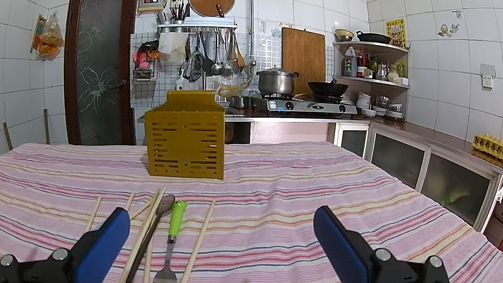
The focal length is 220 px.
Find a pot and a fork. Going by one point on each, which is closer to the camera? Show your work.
Pot: pixel (274, 80), depth ≈ 134.7 cm
Fork: pixel (164, 282), depth ≈ 18.1 cm
Comparison: 18.1 < 134.7
Closer: fork
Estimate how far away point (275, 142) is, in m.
1.303
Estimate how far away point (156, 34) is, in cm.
152.3
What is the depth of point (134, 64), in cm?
156.3
